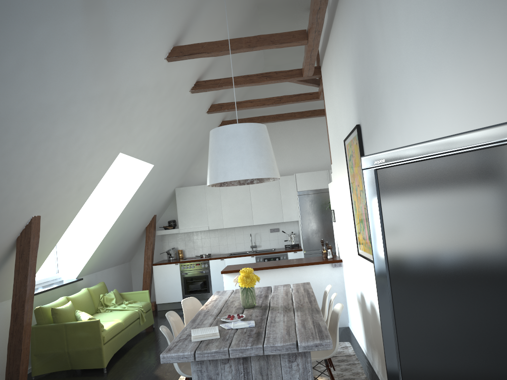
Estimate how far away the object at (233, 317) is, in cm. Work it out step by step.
Endpoints: (223, 318), (244, 316)
Actual span ≈ 17.7 cm
Apparent span = √((244 − 223)² + (318 − 316)²) = 21 px
Focal length ≈ 440 px
Depth = focal length × actual span ÷ apparent span = 440 × 17.7 ÷ 21 = 370.9 cm
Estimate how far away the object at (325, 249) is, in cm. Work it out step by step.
Endpoints: (322, 239), (324, 259)
Actual span ≈ 29.1 cm
Apparent span = √((324 − 322)² + (259 − 239)²) = 20 px
Depth = focal length × actual span ÷ apparent span = 440 × 29.1 ÷ 20 = 640.2 cm
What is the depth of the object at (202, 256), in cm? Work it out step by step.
Endpoints: (195, 256), (211, 254)
Actual span ≈ 31.8 cm
Apparent span = √((211 − 195)² + (256 − 254)²) = 16 px
Depth = focal length × actual span ÷ apparent span = 440 × 31.8 ÷ 16 = 874.5 cm
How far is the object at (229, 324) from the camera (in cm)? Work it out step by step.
Endpoints: (219, 325), (243, 322)
Actual span ≈ 18.6 cm
Apparent span = √((243 − 219)² + (325 − 322)²) = 24 px
Depth = focal length × actual span ÷ apparent span = 440 × 18.6 ÷ 24 = 341.0 cm
